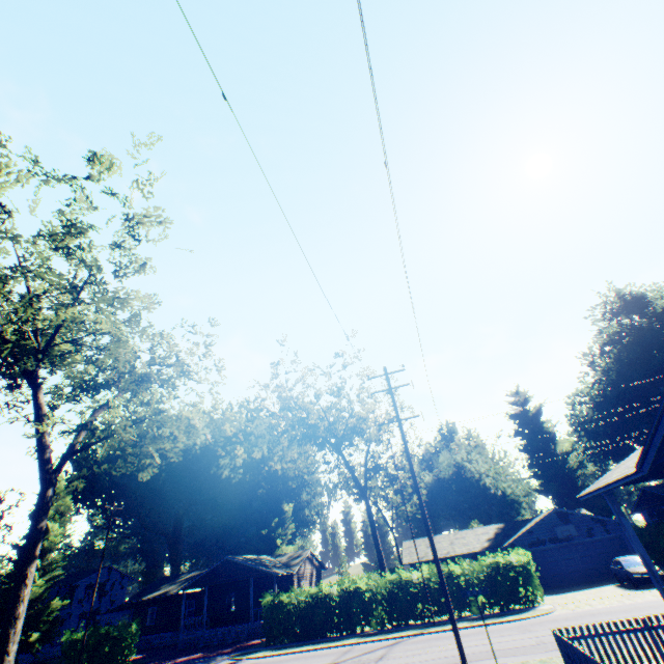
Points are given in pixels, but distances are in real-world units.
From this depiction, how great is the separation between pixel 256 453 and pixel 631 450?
186ft

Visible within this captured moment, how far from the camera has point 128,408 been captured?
18.8 meters

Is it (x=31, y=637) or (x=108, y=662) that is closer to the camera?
(x=108, y=662)

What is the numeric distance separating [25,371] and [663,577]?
128ft

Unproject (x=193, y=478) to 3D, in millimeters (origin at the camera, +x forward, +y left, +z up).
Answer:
(57688, 24067, -25509)

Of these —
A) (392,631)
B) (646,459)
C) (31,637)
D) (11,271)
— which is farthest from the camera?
(31,637)

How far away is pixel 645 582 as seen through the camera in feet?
71.3

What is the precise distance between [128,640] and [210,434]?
4108 centimetres

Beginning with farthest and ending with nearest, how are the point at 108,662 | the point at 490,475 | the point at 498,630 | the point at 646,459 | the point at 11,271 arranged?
1. the point at 490,475
2. the point at 108,662
3. the point at 498,630
4. the point at 11,271
5. the point at 646,459

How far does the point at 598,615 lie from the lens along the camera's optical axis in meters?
16.8

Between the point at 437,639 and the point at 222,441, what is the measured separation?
171ft

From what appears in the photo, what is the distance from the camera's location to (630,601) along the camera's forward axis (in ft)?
61.0

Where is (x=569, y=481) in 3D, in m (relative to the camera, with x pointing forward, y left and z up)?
(46.81, -33.43, -21.14)

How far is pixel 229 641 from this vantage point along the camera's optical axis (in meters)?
29.9

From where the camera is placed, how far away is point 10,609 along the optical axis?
11.5 meters

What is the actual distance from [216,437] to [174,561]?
22.2 metres

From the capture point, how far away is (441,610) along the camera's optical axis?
75.2ft

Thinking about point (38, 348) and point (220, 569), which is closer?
point (38, 348)

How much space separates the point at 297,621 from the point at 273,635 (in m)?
2.01

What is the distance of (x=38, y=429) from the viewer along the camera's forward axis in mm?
14688

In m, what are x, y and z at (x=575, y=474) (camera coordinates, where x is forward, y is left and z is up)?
(46.88, -34.35, -20.14)

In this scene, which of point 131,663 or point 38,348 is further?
point 131,663

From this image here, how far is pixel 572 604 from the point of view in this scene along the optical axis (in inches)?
800
